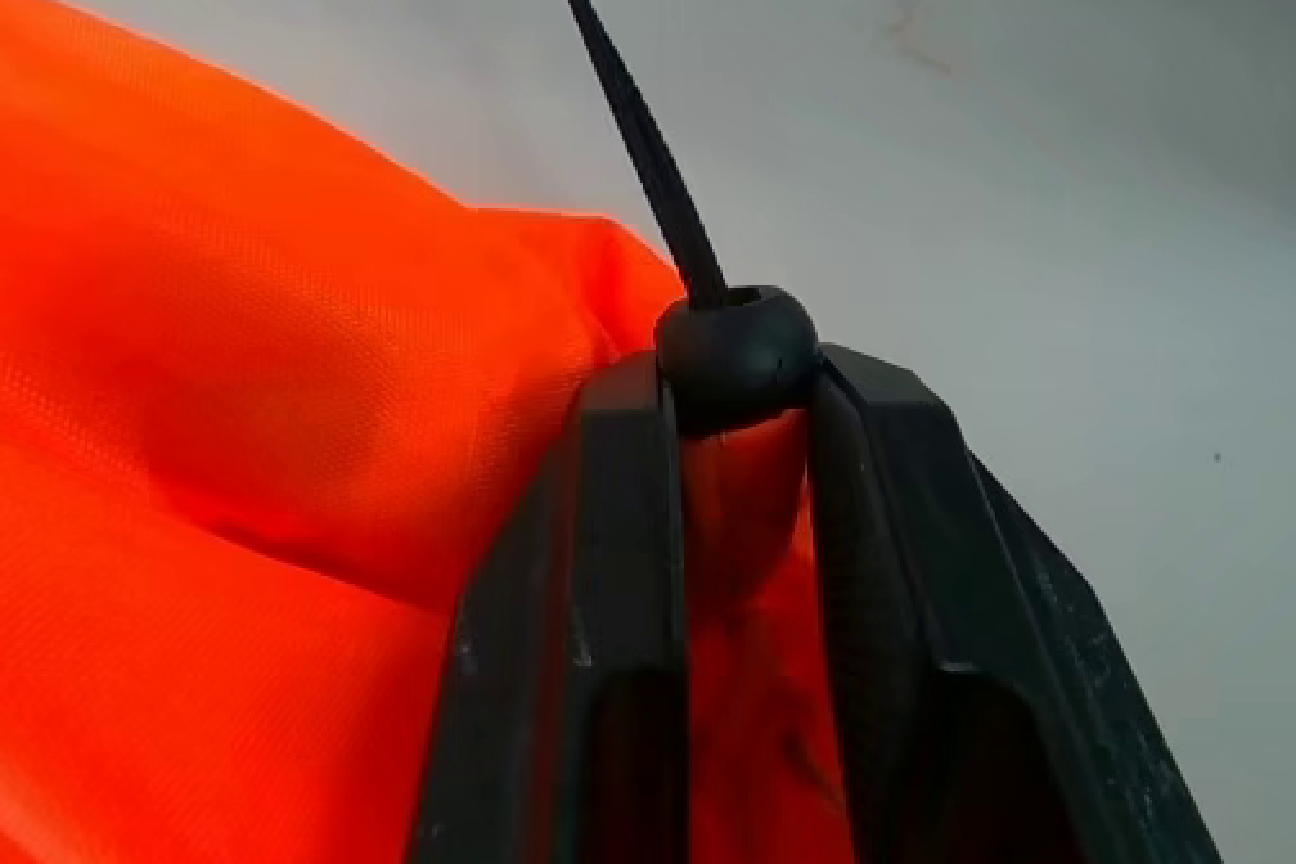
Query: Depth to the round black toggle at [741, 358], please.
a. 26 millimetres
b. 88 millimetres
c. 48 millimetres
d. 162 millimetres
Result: b
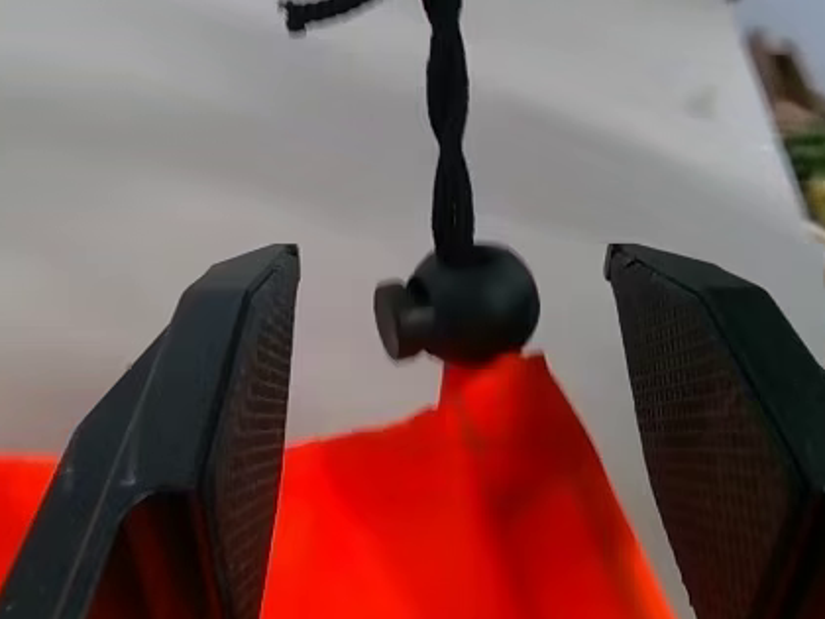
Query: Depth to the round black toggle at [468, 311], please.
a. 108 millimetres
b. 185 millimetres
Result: a
